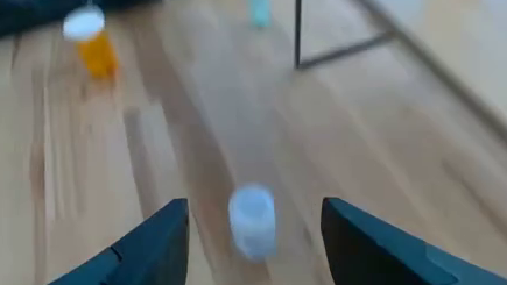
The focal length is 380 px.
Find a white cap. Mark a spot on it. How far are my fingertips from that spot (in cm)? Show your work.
Where the fingertips would meet: pixel (263, 214), depth ≈ 10.9 cm
White cap: pixel (84, 20), depth ≈ 42.2 cm
Forward = object depth - fingertip depth = 42.2 - 10.9 = 31.3 cm
Right of the fingertips ≈ -17.1 cm
Down from the fingertips ≈ -16.4 cm
Total distance = sqrt(forward^2 + right^2 + down^2) = sqrt(31.3^2 + (-17.1)^2 + (-16.4)^2) = 39.3 cm
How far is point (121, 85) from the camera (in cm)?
44.5
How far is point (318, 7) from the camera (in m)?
0.489
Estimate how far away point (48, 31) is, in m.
0.530
